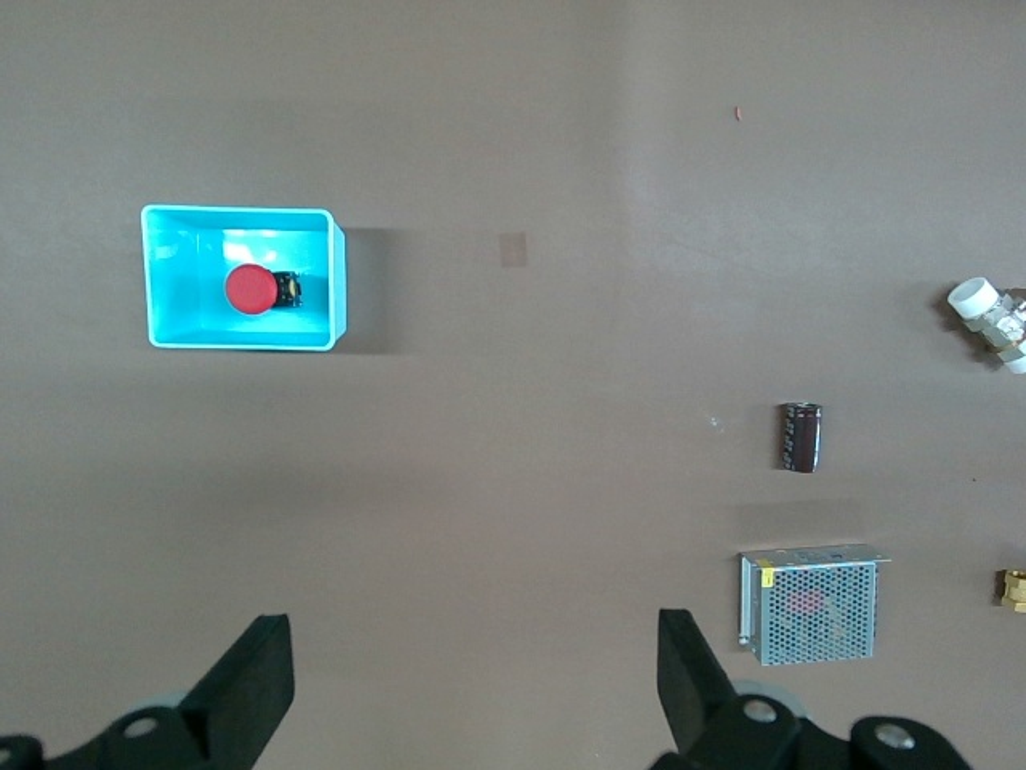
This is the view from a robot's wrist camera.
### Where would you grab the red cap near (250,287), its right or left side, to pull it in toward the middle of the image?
right

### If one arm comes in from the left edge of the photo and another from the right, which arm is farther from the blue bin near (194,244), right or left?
right

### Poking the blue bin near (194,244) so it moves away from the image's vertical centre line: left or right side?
right

